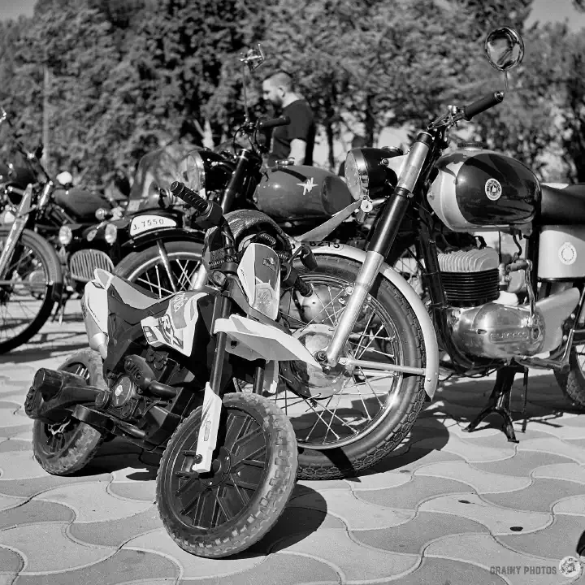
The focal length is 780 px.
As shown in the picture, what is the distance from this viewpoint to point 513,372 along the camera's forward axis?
3523 mm

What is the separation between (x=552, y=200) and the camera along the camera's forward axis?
337 centimetres

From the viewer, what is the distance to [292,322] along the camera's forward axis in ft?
9.66

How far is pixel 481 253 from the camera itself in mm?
3197

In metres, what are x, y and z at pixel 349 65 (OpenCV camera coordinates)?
(1.21, -4.79, 16.42)

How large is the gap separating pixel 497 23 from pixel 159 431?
24.3 m

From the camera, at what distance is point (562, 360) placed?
11.2ft

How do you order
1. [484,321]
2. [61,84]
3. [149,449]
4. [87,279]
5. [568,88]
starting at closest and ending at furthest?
1. [149,449]
2. [484,321]
3. [87,279]
4. [568,88]
5. [61,84]

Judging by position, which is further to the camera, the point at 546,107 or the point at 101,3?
the point at 101,3

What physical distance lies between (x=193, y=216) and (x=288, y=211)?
1.33 m

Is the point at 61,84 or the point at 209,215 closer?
the point at 209,215

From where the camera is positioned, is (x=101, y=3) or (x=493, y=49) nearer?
(x=493, y=49)

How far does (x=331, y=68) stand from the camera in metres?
16.8

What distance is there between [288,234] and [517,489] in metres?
2.00

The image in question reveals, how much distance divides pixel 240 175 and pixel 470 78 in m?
14.7

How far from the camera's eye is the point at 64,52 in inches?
875

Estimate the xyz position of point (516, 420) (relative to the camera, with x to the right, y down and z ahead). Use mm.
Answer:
(1098, 628, 3816)

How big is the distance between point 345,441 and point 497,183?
118 cm

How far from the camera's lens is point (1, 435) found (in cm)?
354

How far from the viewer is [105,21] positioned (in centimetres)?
2288

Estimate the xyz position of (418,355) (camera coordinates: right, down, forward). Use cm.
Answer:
(47, 24, 291)

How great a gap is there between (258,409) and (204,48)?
1877 centimetres

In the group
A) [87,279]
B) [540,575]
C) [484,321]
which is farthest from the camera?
[87,279]
